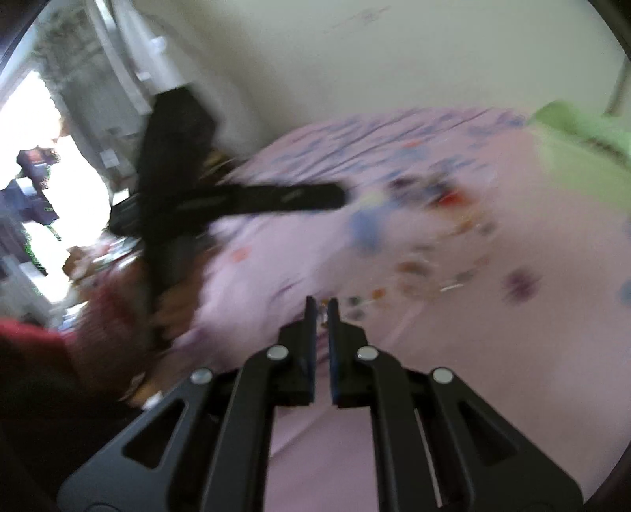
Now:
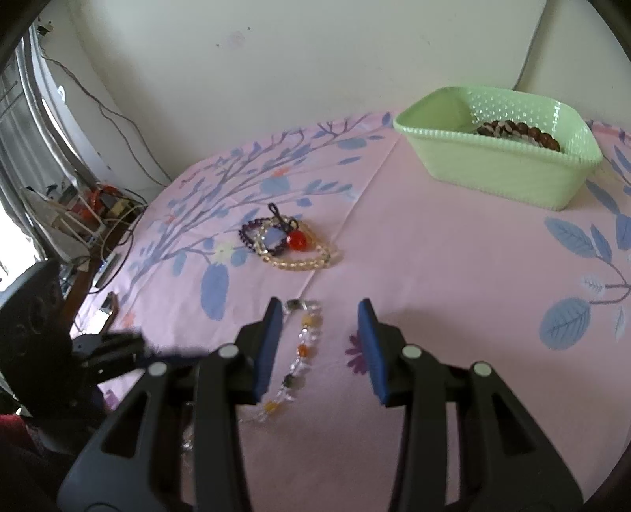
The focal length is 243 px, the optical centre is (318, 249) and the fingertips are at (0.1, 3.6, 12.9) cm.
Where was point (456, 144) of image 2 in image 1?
[573, 151]
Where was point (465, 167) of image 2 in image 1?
[575, 170]
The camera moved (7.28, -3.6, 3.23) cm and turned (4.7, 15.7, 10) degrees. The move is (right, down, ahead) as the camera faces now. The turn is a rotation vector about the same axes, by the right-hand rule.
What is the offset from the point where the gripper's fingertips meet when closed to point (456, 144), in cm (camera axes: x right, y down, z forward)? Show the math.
In image 1: (573, 151)
Lens distortion: too large to triangulate
Depth ≈ 13.5 cm
Right of the camera ≈ 9.4 cm
Down from the camera ≈ -7.1 cm
Offset = (right, down, depth) - fingertips = (9.4, -7.1, 13.5) - (0.1, 3.6, 12.9) = (9.3, -10.7, 0.6) cm
Is that point where the fingertips would close? no
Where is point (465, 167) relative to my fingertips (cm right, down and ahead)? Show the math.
In image 1: (575, 170)
Lens distortion: too large to triangulate
Depth ≈ 14.8 cm
Right of the camera ≈ 10.8 cm
Down from the camera ≈ -6.1 cm
Offset = (right, down, depth) - fingertips = (10.8, -6.1, 14.8) - (0.1, 3.6, 12.9) = (10.7, -9.7, 1.9) cm
Is that point where the fingertips would close? no
